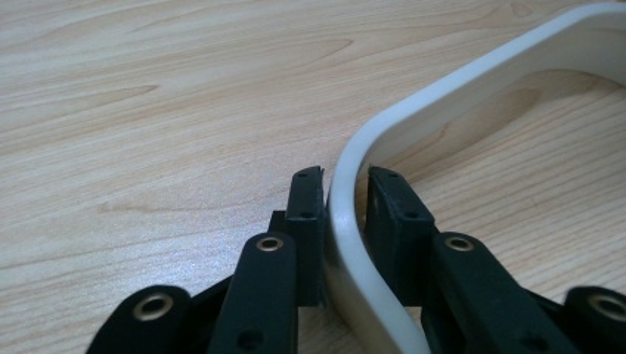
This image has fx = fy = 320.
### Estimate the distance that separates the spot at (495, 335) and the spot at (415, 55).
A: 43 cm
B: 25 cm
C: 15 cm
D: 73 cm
C

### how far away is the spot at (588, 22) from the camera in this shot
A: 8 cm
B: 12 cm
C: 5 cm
B

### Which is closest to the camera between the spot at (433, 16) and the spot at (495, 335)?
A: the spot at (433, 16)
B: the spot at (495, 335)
B

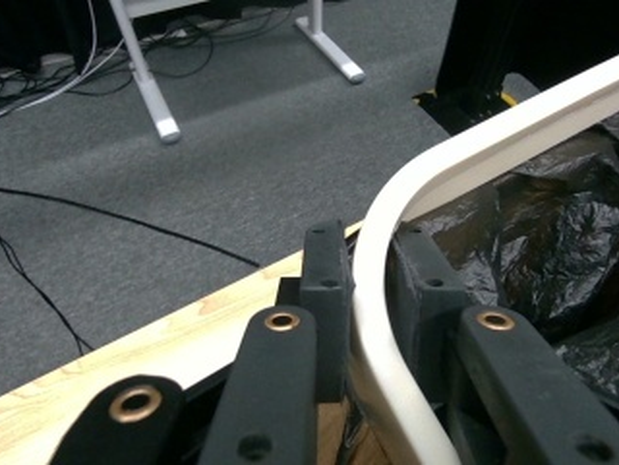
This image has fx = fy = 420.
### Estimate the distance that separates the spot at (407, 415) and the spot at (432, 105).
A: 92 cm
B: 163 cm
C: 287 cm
B

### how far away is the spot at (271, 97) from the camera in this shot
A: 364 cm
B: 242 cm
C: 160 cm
C

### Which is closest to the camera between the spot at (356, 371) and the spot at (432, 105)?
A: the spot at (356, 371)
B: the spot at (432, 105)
A

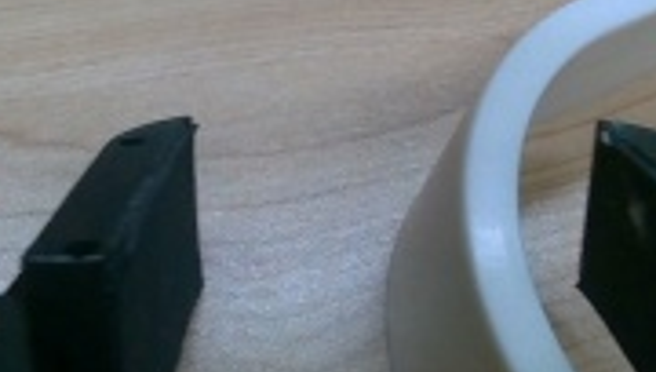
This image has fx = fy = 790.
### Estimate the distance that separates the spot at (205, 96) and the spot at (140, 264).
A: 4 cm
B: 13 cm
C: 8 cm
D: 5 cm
D

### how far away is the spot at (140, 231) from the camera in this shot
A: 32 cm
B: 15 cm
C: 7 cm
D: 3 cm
C

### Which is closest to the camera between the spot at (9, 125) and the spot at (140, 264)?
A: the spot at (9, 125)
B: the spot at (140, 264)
B

